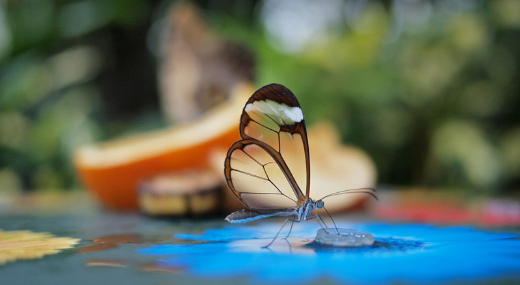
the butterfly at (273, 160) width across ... 33 mm
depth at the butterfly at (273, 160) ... 157 mm
